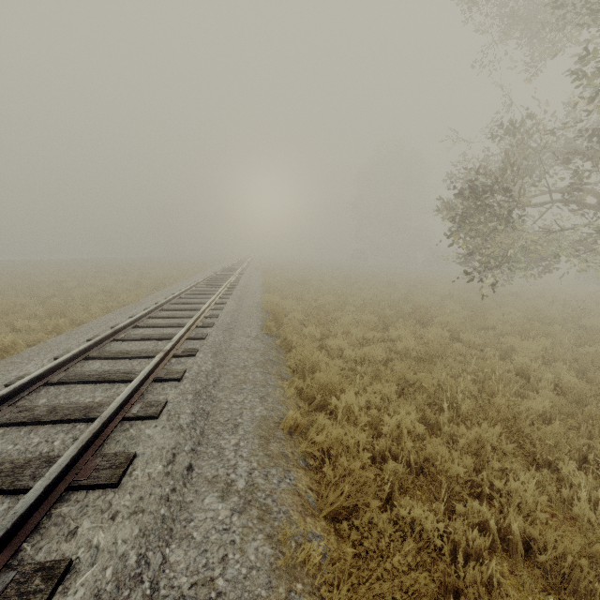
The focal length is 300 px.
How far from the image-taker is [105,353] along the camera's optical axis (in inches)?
227

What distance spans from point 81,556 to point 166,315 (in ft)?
24.3

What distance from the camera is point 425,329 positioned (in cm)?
1020

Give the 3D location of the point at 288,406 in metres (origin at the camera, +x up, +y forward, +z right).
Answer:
(-1.68, 4.75, -0.19)

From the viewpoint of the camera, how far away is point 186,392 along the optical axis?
4.46 meters

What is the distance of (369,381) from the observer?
6.37m

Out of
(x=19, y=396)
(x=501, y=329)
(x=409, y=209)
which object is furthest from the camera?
(x=409, y=209)

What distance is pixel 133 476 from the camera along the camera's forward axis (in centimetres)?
282

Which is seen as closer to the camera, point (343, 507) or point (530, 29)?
point (343, 507)

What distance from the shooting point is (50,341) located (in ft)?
23.1

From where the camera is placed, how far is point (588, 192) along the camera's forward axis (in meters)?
11.2

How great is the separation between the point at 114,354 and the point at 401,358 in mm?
6242

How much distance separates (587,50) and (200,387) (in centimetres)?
953

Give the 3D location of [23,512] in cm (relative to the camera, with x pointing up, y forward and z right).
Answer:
(-154, 217, -200)

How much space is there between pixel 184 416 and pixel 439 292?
15.9 meters

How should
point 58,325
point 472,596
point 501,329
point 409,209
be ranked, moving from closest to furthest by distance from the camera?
point 472,596 < point 58,325 < point 501,329 < point 409,209

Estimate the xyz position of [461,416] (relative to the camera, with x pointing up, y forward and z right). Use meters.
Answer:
(-1.84, 4.73, 2.55)

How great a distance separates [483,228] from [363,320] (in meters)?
4.78

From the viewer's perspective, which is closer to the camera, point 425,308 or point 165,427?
point 165,427

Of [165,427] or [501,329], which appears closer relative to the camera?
[165,427]

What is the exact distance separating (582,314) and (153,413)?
15226 mm

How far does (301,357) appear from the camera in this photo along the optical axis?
6379mm
